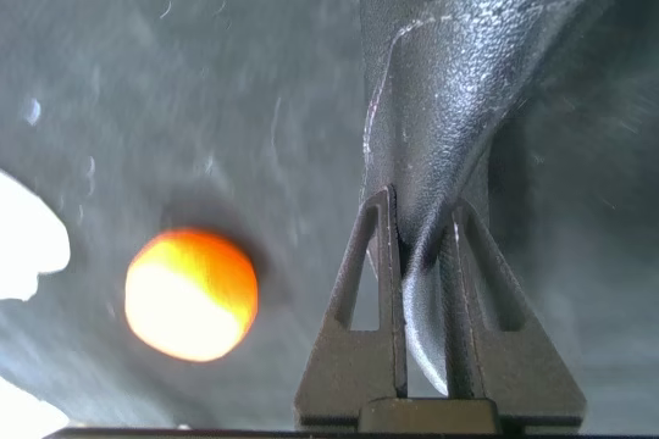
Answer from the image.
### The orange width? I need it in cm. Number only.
7.7

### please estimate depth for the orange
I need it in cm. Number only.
22.0

